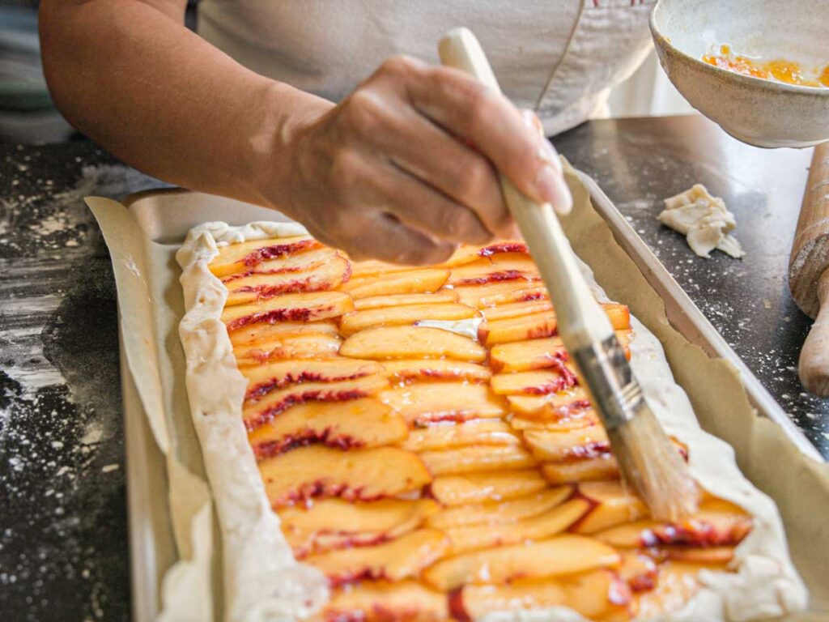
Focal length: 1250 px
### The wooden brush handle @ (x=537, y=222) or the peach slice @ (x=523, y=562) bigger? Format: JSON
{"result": "wooden brush handle"}

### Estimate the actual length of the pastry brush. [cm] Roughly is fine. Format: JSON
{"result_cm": 20}

